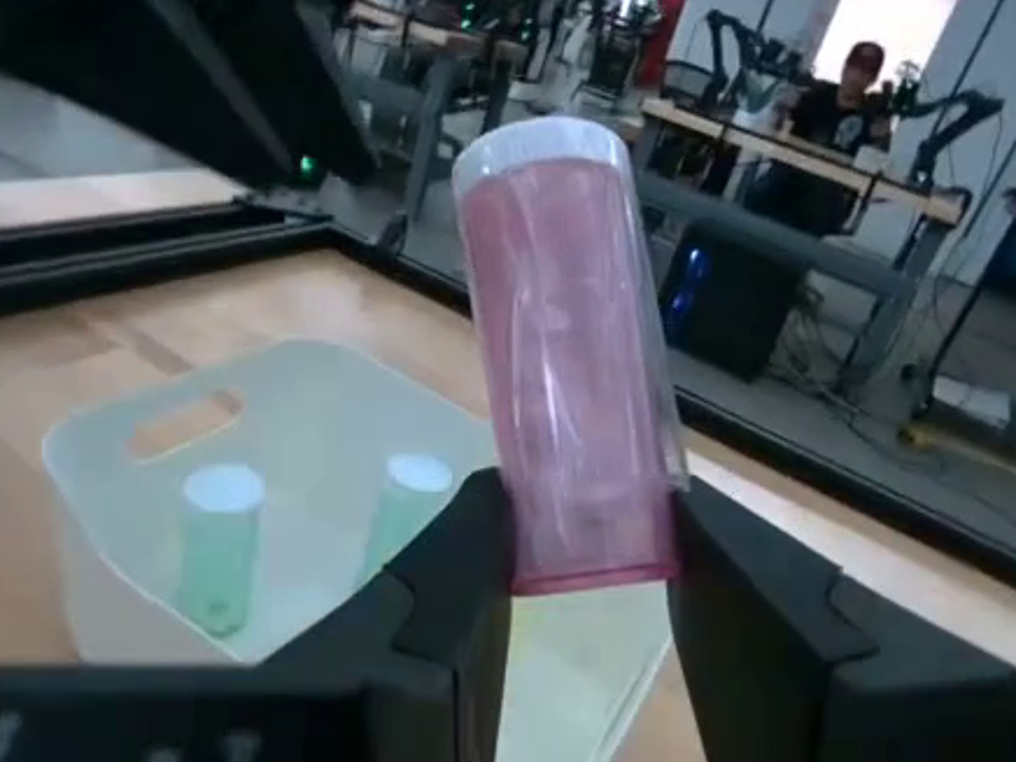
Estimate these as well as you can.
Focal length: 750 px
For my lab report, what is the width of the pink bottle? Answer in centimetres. 2.6 cm
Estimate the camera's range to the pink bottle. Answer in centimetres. 10.5 cm
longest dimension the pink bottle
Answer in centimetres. 6.5 cm
